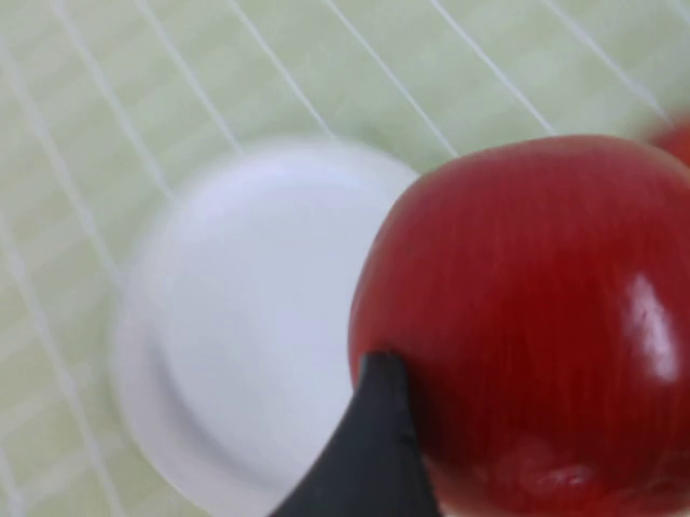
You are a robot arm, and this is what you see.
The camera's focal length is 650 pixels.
From the lens, the apple at pixel column 528, row 323 is about 10.0 centimeters away.
The vector from the white plate at pixel column 247, row 334 to the apple at pixel column 528, row 323 has a length of 25.1 centimeters.
Measured from the camera, the spot at column 617, row 275 is 9.9 centimeters away.
The range from the camera to the white plate at pixel column 247, row 334 is 33.8 centimeters.
The spot at column 160, row 299 appears at a camera distance of 34.3 centimeters.
The scene depth at the spot at column 552, row 274 is 10.2 centimeters.
From the viewpoint of this photo, the spot at column 93, row 308 is 36.5 centimeters away.
